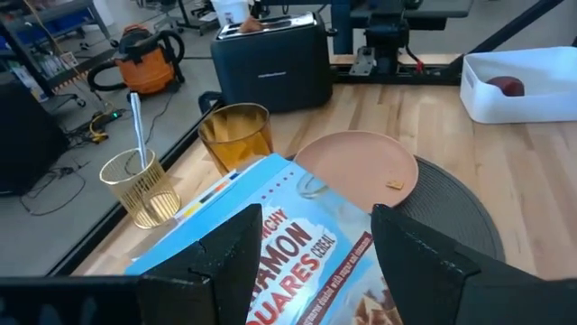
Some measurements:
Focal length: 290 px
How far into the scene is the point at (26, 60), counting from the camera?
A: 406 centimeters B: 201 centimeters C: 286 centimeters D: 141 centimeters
C
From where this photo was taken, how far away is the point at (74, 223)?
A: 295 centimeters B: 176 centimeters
B
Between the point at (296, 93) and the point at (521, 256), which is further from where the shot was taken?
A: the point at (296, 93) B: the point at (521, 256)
A
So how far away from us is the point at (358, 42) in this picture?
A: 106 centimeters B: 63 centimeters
A
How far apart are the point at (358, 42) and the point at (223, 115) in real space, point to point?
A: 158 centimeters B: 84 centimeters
B
